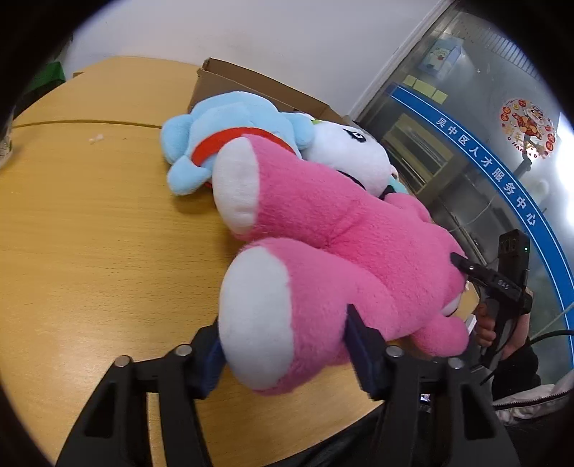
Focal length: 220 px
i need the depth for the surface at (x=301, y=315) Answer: approx. 0.093m
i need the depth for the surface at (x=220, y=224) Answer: approx. 0.213m
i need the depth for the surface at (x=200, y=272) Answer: approx. 0.173m
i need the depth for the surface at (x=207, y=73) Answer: approx. 0.253m
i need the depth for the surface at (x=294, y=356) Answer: approx. 0.090m
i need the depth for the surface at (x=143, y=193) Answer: approx. 0.188m
